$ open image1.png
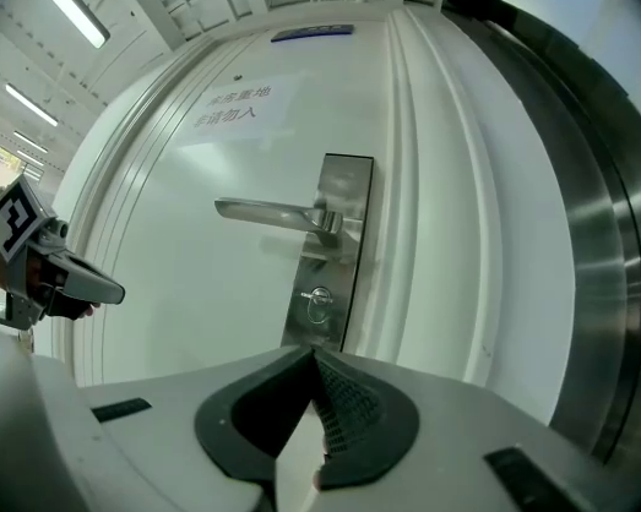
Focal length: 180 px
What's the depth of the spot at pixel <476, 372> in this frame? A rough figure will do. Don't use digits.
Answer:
five inches
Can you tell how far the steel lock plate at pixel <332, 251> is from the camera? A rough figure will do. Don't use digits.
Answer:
eight inches
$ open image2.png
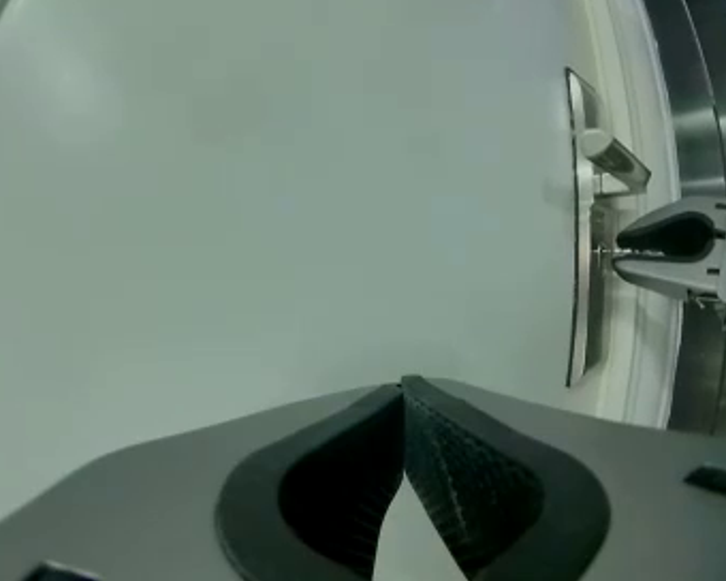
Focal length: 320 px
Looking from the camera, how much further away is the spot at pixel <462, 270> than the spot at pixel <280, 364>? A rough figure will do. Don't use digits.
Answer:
two inches
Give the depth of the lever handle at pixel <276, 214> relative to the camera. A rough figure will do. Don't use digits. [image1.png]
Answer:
seven inches
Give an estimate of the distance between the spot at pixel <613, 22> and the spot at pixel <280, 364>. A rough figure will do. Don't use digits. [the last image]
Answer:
twenty-one inches
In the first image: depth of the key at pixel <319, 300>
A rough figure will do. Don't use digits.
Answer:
eight inches
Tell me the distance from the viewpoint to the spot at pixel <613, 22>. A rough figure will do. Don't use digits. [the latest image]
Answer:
ten inches
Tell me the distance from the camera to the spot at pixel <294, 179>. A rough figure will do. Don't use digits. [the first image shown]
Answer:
ten inches
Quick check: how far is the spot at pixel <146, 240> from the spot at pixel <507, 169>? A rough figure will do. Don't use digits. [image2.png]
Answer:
nine inches
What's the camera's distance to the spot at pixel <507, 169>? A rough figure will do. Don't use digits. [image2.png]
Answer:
eight inches
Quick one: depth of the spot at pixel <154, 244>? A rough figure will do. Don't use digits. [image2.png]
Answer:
five inches
